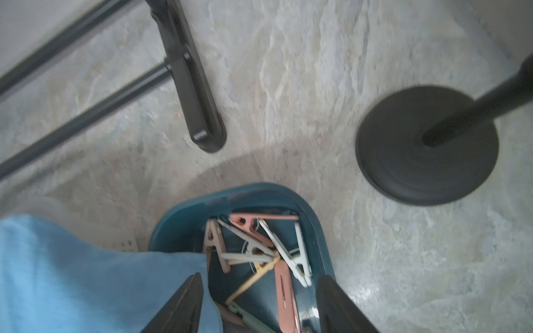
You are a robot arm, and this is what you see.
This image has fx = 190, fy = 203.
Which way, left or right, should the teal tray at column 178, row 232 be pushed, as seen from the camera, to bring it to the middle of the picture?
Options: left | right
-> right
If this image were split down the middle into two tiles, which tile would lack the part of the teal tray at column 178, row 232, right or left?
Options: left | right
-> right
